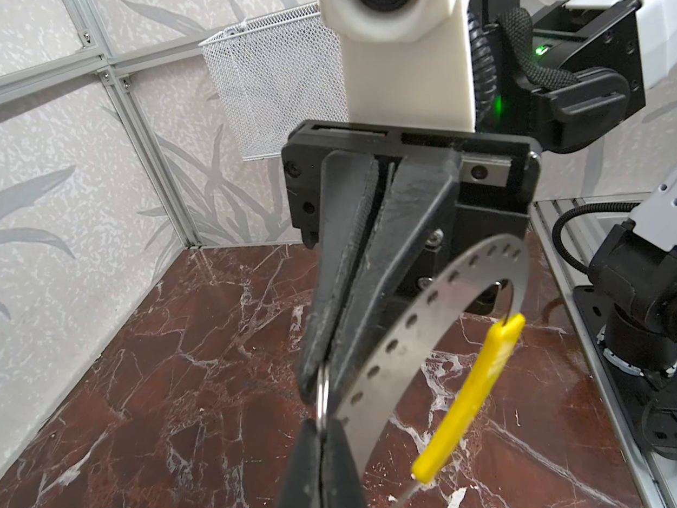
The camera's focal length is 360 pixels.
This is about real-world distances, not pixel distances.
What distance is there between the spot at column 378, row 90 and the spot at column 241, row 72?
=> 47.9 centimeters
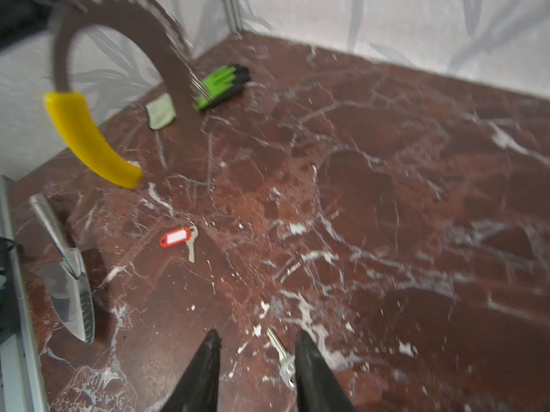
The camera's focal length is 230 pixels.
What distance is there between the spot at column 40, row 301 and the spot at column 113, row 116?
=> 41.9 centimeters
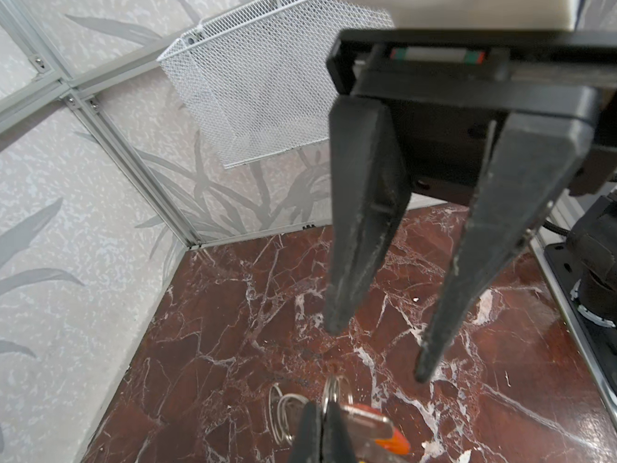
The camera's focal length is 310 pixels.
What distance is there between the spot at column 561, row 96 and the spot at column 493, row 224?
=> 3.5 centimeters
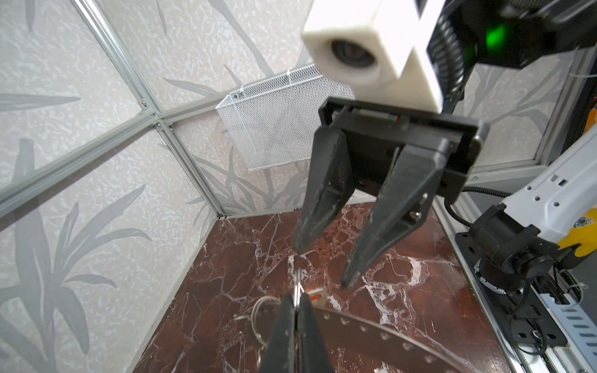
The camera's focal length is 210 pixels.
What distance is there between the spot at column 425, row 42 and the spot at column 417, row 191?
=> 6.1 centimeters
